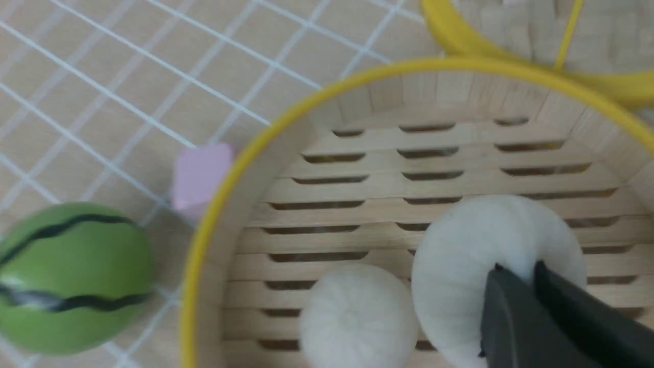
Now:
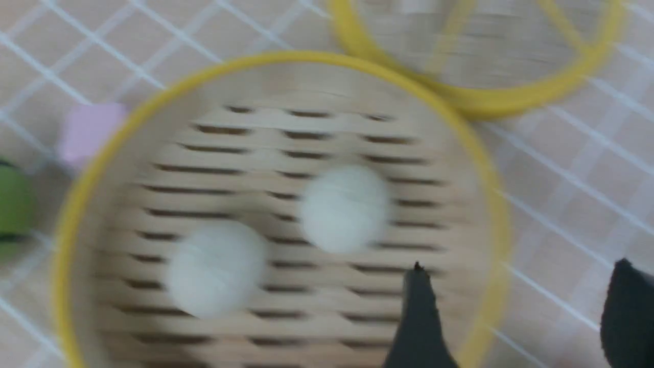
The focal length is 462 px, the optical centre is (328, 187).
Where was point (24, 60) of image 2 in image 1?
[126, 111]
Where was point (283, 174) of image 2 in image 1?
[408, 200]
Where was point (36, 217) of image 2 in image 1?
[156, 271]
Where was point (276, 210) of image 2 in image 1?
[409, 244]
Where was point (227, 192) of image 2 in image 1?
[348, 226]
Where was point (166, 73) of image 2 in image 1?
[266, 105]
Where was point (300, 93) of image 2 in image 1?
[414, 107]
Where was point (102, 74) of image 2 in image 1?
[203, 115]
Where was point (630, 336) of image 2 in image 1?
on the gripper
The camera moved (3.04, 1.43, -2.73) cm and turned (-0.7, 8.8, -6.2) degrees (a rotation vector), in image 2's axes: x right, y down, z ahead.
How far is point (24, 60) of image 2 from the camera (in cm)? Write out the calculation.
Same point in image 1: (126, 111)
Lens distortion: small
With the camera's turn undone = (126, 111) rotated by (0.7, -8.8, 6.2) degrees = (45, 71)
Parallax in x = 45 - 24 = 21 px
Pixels from centre = 45 - 328 = -283 px
Depth = (focal length × move right - pixels from centre × move ahead) / parallax = (462 × 3.04 - (-283) × (-2.73)) / 21 = (1404.48 - 772.59) / 21 = 631.89 / 21 = 30.1 cm
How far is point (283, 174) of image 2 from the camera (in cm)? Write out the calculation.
Same point in image 1: (408, 200)
Lens distortion: small
With the camera's turn undone = (408, 200) rotated by (0.7, -8.8, 6.2) degrees = (335, 199)
Parallax in x = 335 - 283 = 52 px
Pixels from centre = 335 - 328 = 7 px
Depth = (focal length × move right - pixels from centre × move ahead) / parallax = (462 × 3.04 - 7 × (-2.73)) / 52 = (1404.48 - (-19.11)) / 52 = 1423.59 / 52 = 27.4 cm
